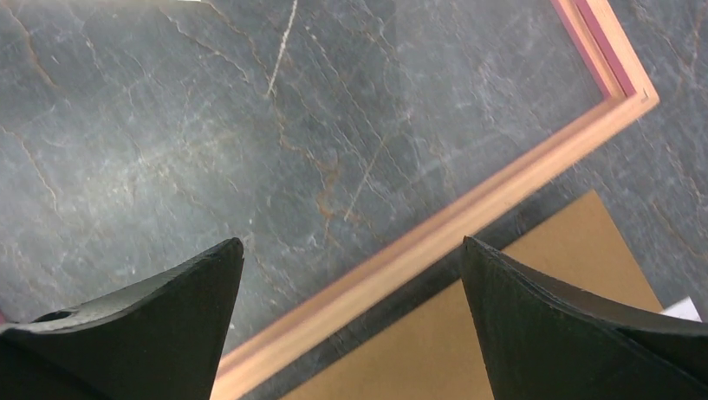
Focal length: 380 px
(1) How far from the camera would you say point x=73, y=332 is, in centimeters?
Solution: ~6.1cm
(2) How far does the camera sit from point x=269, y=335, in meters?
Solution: ~0.220m
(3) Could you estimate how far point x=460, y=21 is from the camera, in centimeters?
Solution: ~25.7cm
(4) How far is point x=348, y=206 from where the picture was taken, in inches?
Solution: ~9.3in
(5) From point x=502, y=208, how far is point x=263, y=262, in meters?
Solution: ~0.153m
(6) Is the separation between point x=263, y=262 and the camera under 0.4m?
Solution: Yes
